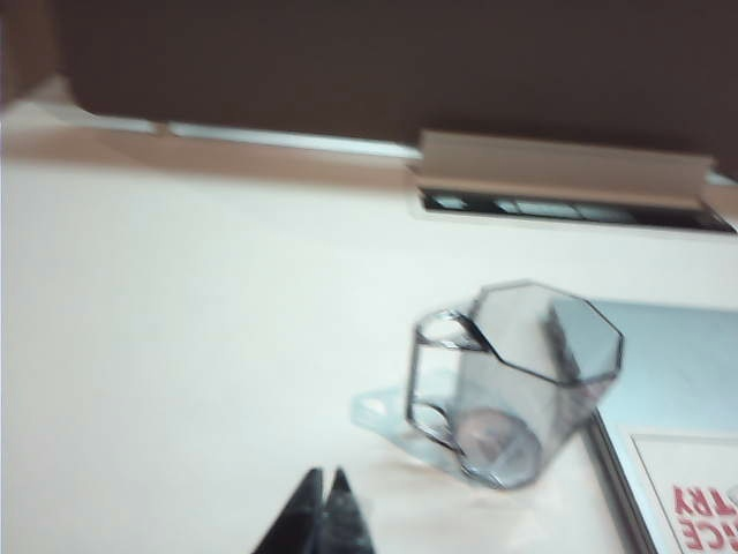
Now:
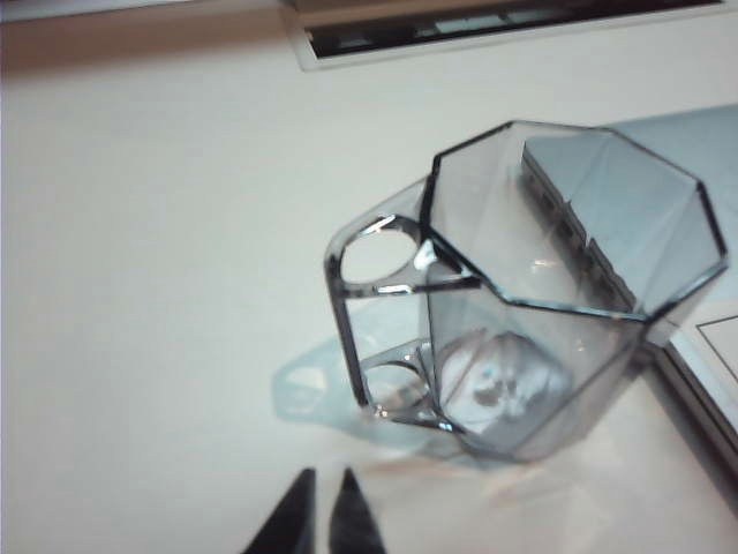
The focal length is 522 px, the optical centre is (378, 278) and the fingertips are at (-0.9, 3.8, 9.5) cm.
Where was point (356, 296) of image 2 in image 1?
[426, 346]
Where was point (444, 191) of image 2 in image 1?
[487, 309]
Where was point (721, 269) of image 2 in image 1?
[614, 375]
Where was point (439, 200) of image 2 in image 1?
[482, 312]
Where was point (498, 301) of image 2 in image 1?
[495, 359]
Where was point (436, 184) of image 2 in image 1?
[483, 304]
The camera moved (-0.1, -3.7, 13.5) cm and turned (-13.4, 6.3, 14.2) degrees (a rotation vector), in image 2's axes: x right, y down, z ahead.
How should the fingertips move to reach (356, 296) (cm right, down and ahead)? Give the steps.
Same point in image 1: (426, 346)
Lens distortion: small
Without the rotation = (426, 346) rotated by (13.4, -6.3, -14.2) degrees = (369, 218)
Shift in y = 218 - 296 = -78 px
Pixels from centre = 218 - 278 = -60 px
Depth = (focal length * move down - pixels from centre * move ahead) / shift = (522 * (-3.7) - (-60) * 13.5) / (-78) = (-1931.4 - (-810)) / (-78) = -1121.4 / (-78) = 14.4 cm
Right of the camera = (x - centre x) * depth / focal length = (356 - 378) * 14.4 / 522 = -0.6 cm
Down from the camera = (y - centre y) * depth / focal length = (296 - 278) * 14.4 / 522 = 0.5 cm
From the fingertips = (right, down, depth) - fingertips = (-0.6, 0.5, 14.4) - (-0.9, 3.8, 9.5) = (0.3, -3.3, 4.9) cm
If I closed now, would that point be between the fingertips? no
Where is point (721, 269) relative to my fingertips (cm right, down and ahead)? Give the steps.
Same point in image 1: (614, 375)
Lens distortion: small
Without the rotation = (614, 375) rotated by (13.4, -6.3, -14.2) degrees = (548, 200)
Shift in x = 548 - 721 = -173 px
Pixels from centre = 548 - 378 = 170 px
Depth = (focal length * move right - pixels from centre * move ahead) / shift = (522 * (-0.1) - 170 * 13.5) / (-173) = (-52.2 - 2295) / (-173) = -2347.2 / (-173) = 13.6 cm
Right of the camera = (x - centre x) * depth / focal length = (721 - 378) * 13.6 / 522 = 8.9 cm
Down from the camera = (y - centre y) * depth / focal length = (269 - 278) * 13.6 / 522 = -0.2 cm
From the fingertips = (right, down, depth) - fingertips = (8.9, -0.2, 13.6) - (-0.9, 3.8, 9.5) = (9.8, -4.0, 4.1) cm
If I closed now, would that point be between the fingertips? no
